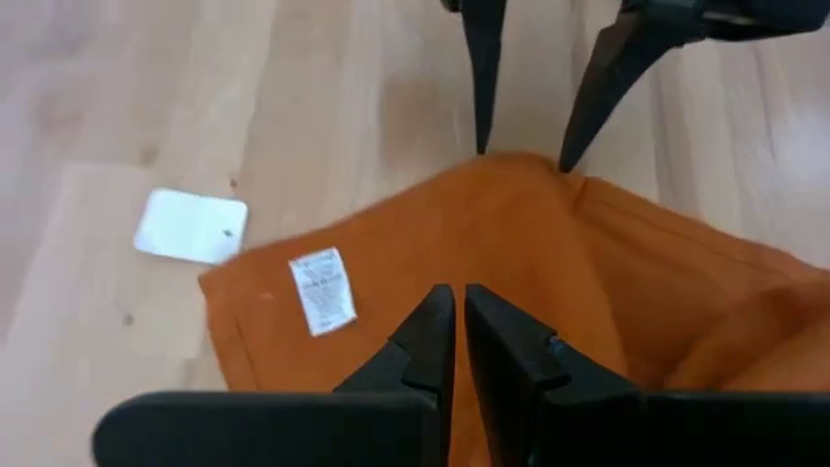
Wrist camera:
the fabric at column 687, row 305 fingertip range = 17 centimetres
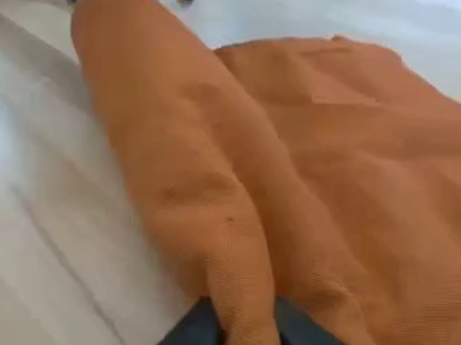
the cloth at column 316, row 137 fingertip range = 9 centimetres
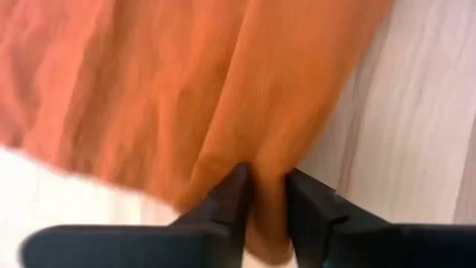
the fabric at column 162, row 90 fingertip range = 7 centimetres
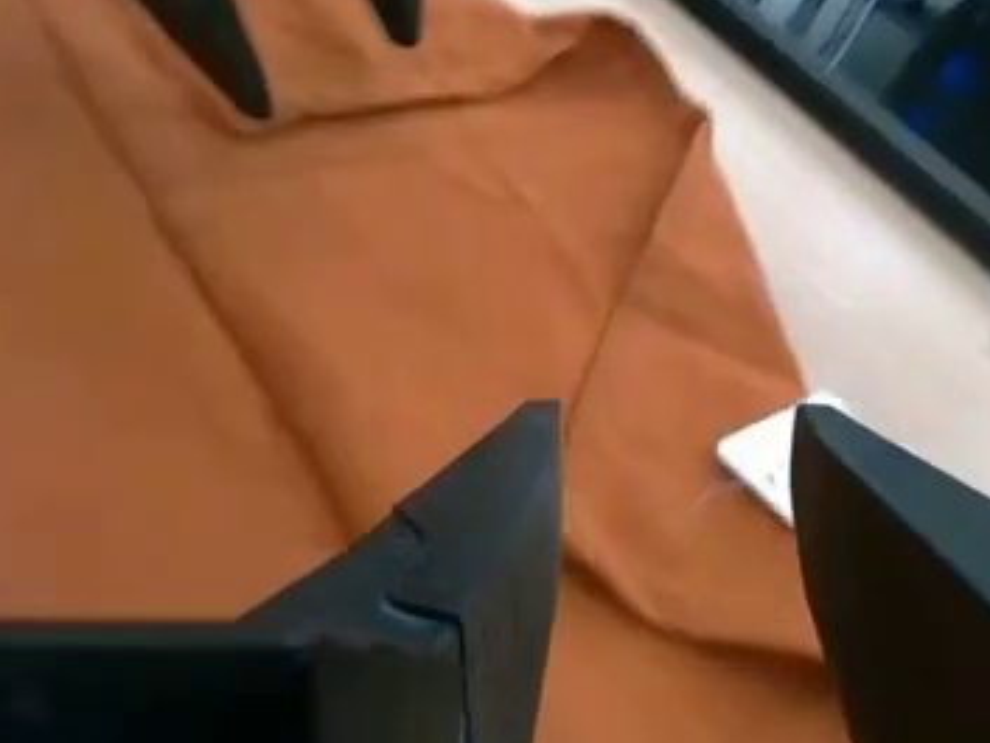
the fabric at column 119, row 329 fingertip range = 16 centimetres
